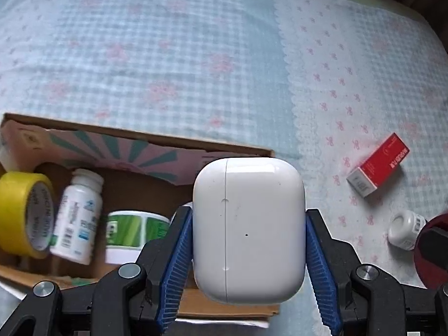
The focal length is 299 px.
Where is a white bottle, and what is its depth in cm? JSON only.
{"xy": [77, 214], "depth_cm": 27.7}
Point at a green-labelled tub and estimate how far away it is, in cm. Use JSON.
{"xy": [135, 231], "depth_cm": 26.8}
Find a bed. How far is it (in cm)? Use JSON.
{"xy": [201, 62], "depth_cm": 46.2}
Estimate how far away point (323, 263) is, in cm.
9.6
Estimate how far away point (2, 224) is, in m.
0.21
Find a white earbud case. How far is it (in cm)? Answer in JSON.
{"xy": [248, 228], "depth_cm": 11.4}
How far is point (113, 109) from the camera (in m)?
0.39
